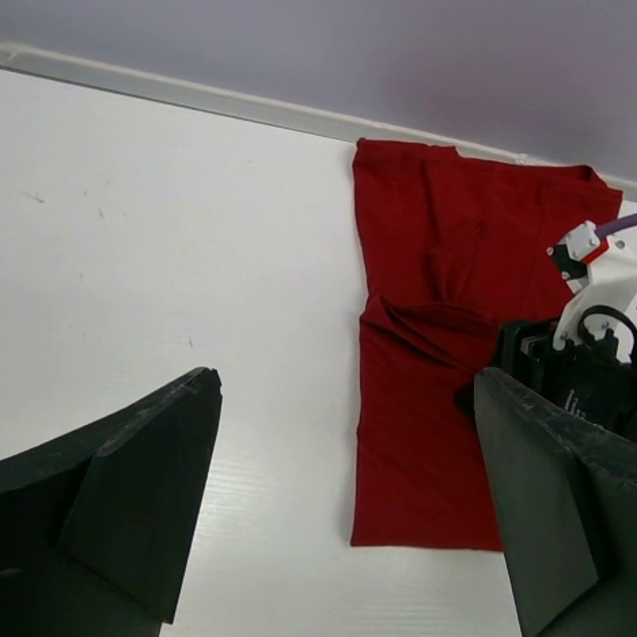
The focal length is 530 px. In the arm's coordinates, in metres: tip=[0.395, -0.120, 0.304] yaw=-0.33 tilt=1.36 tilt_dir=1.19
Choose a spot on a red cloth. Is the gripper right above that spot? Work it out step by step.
Red cloth: at (457, 230)
Spot straight below the gripper: (275, 506)
Error right in the image ≈ 0.153 m
Error up in the image ≈ 0.255 m
Image right, in the arm's axes = (cos(yaw), sin(yaw)) = (cos(-0.33), sin(-0.33)) = (0.946, -0.324)
Image up, in the arm's axes = (-sin(yaw), cos(yaw)) = (0.324, 0.946)
Move = error right · image right + error up · image up = 0.153 · (0.946, -0.324) + 0.255 · (0.324, 0.946) = (0.227, 0.192) m
Goal = tip + move = (0.395, -0.120) + (0.227, 0.192) = (0.622, 0.072) m
Length of the move = √(0.227² + 0.192²) = 0.297 m
Lined up (within 0.02 m)? 0.297 ≥ 0.02, so no
